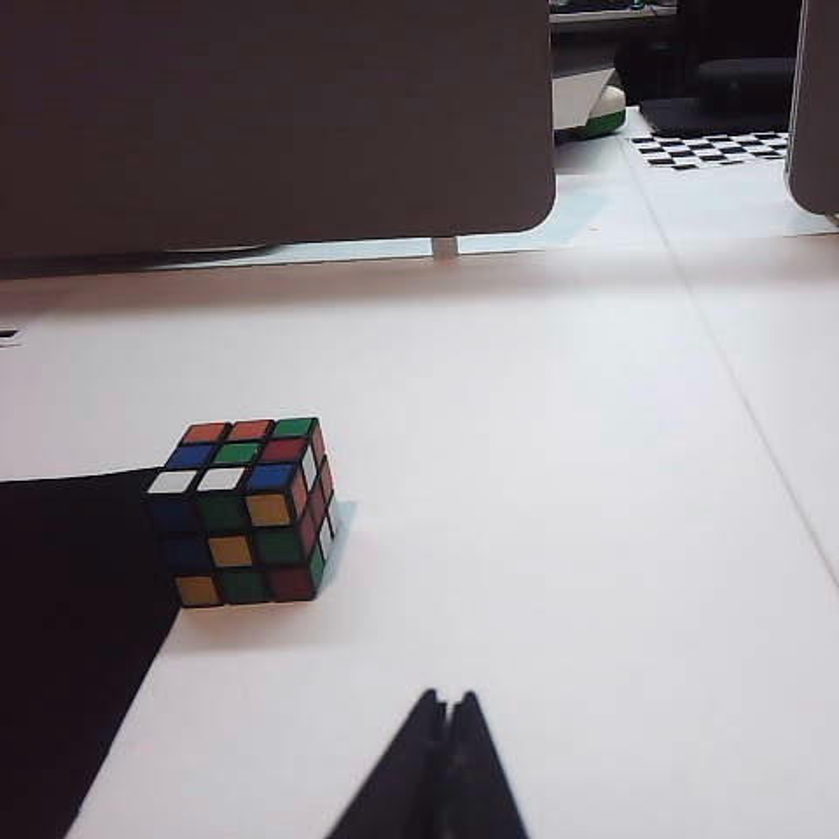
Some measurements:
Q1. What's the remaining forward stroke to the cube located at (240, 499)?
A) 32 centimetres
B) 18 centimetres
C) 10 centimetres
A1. B) 18 centimetres

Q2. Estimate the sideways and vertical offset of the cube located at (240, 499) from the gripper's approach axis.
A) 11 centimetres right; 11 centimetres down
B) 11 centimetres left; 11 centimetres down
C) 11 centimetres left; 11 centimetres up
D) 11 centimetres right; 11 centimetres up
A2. B) 11 centimetres left; 11 centimetres down

